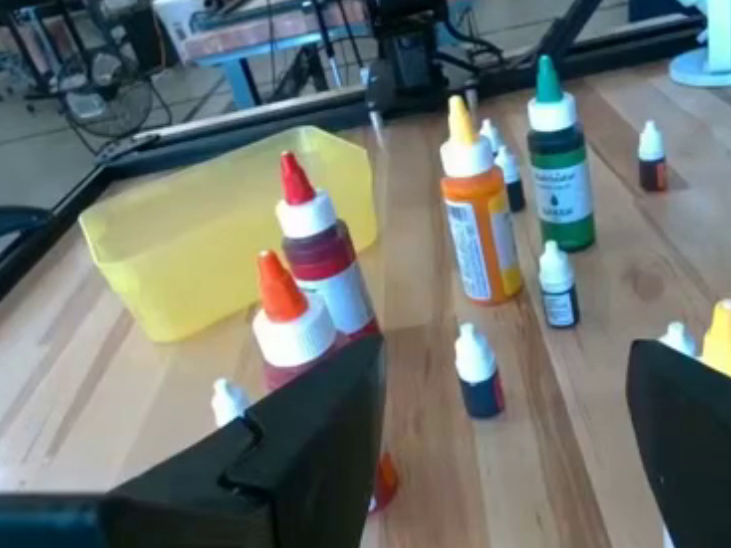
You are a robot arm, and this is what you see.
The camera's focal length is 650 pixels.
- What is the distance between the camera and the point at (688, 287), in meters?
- Approx. 0.339 m
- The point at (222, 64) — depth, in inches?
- Approx. 76.7 in
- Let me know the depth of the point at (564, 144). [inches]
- Approx. 14.0 in
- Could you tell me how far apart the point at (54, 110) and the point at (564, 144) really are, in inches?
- Approx. 199.1 in
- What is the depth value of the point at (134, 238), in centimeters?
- Approx. 50.5 cm
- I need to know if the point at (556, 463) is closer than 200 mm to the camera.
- Nope
